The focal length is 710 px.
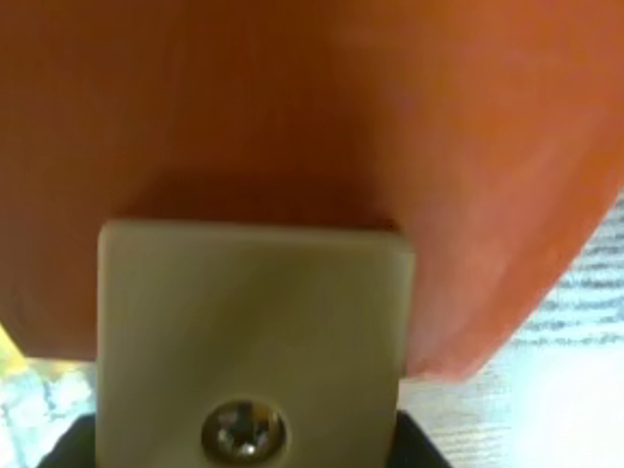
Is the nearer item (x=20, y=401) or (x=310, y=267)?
(x=310, y=267)

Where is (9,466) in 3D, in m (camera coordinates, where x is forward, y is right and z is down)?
(0.225, -0.099, 0.077)

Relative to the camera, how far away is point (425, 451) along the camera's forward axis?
0.269ft

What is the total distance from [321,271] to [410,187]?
1.6 cm

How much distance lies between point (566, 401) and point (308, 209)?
0.153 meters

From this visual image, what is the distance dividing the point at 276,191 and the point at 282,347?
0.67 inches

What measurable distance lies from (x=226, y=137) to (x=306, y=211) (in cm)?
1.2

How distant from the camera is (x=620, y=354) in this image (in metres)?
0.199

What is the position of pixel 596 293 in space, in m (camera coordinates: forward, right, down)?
(0.193, 0.073, 0.015)

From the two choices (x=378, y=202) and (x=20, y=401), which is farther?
(x=20, y=401)

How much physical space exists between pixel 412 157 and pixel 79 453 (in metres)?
0.050

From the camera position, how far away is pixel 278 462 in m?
0.077

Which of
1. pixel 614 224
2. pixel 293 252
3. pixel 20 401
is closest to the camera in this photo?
pixel 293 252

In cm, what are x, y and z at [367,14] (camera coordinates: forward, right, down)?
(7.2, 0.6, -2.3)

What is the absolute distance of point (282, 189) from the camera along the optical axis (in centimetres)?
7.8

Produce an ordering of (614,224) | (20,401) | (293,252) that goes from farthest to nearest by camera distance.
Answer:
1. (20,401)
2. (614,224)
3. (293,252)

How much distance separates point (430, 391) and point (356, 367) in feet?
0.457

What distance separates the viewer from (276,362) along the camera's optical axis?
0.073m

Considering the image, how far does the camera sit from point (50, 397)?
0.213 m

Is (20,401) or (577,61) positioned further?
(20,401)

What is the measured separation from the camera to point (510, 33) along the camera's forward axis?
0.245 ft

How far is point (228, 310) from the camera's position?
0.071 metres

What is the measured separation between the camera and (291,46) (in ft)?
0.240
